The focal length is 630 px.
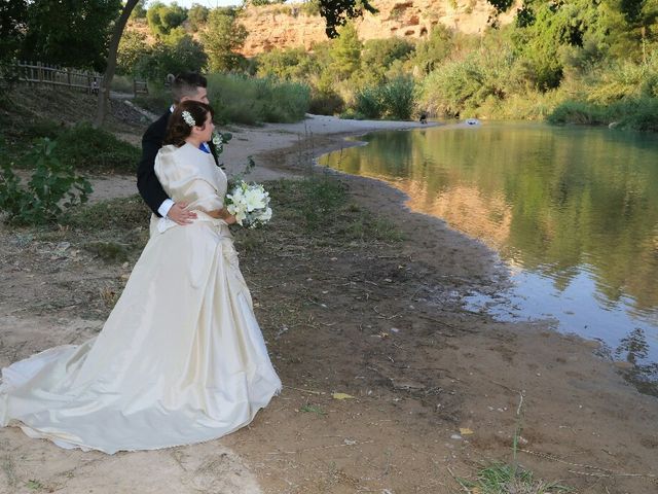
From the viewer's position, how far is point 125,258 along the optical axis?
6.25 meters

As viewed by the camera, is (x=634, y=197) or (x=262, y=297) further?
(x=634, y=197)

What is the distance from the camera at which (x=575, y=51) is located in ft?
134

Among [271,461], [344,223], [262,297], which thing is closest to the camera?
[271,461]

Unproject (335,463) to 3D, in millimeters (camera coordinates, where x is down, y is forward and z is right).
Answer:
(1033, 3006, 32)

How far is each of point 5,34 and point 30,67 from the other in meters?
4.34

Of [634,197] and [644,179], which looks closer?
[634,197]

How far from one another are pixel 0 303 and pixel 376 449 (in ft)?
11.2

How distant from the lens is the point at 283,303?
5.41 metres

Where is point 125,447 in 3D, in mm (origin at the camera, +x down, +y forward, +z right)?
(947, 2984, -962)

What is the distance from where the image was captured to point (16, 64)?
13.6 metres

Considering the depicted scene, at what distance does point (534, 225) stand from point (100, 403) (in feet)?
25.7

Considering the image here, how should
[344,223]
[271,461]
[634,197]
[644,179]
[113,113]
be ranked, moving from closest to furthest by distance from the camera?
[271,461], [344,223], [634,197], [644,179], [113,113]

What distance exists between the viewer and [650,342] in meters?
5.29

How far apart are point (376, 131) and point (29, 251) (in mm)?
26045

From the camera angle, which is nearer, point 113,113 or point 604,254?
point 604,254

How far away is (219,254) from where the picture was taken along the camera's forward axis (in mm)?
3416

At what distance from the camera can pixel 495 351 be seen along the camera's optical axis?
4.80 m

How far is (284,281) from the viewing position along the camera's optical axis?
6.02 meters

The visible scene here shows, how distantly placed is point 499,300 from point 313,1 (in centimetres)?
1180

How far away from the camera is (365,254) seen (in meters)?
7.23

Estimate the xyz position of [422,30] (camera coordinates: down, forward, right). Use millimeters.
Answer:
(-27355, 79625, 11761)

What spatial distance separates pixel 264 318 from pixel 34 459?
2335 mm
